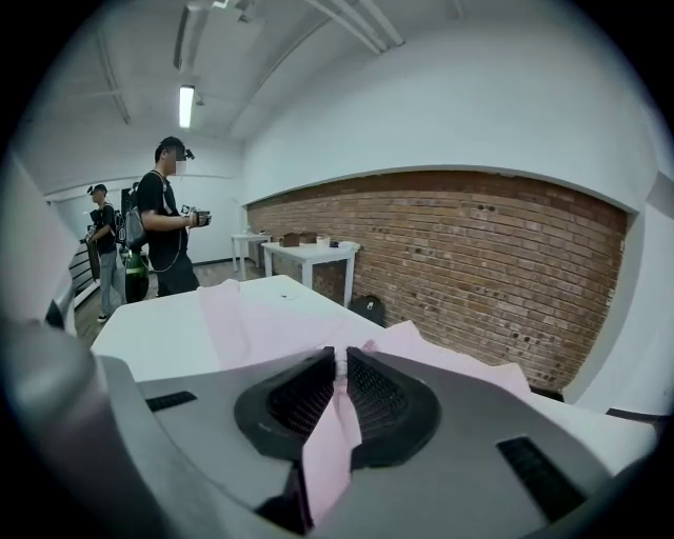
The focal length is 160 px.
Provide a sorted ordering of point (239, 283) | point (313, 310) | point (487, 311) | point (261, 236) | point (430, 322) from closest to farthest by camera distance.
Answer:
point (313, 310) → point (239, 283) → point (487, 311) → point (430, 322) → point (261, 236)

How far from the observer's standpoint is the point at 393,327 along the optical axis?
0.29 meters

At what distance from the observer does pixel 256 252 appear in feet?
10.78

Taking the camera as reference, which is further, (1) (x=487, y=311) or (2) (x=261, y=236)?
(2) (x=261, y=236)

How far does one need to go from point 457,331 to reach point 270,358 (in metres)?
1.27

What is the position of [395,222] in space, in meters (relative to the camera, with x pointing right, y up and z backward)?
(0.439, 0.398, -1.196)

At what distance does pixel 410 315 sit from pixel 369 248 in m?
0.67

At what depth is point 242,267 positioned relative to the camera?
2.50 m

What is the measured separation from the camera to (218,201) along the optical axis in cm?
302.7

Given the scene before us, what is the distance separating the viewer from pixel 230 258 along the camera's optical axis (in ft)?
11.80

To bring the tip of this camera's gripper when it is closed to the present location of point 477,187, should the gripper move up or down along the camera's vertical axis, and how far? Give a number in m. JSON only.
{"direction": "up", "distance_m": 0.597}

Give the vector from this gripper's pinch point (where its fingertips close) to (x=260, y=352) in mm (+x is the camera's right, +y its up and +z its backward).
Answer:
(-124, -78, -124)

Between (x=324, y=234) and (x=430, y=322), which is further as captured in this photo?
(x=324, y=234)

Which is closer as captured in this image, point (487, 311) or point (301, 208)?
point (487, 311)

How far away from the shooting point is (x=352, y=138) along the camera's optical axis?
115.3cm

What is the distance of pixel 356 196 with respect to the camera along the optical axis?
1392 millimetres

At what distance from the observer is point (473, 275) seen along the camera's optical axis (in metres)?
0.88

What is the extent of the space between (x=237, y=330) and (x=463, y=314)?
1.28 meters

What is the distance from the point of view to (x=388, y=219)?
1234mm

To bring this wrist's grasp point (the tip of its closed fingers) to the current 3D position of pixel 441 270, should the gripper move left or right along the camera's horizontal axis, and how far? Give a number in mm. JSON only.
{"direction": "right", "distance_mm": 728}

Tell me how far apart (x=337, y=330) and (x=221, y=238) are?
168.87 inches

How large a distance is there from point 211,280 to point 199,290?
2.76 m

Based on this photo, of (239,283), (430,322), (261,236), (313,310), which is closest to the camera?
(313,310)

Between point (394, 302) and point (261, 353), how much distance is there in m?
1.25

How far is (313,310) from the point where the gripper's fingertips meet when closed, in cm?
28.4

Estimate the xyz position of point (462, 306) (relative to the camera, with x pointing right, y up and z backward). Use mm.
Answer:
(862, -241, -944)

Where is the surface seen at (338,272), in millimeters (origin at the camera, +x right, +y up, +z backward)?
(-17, 5, -1683)
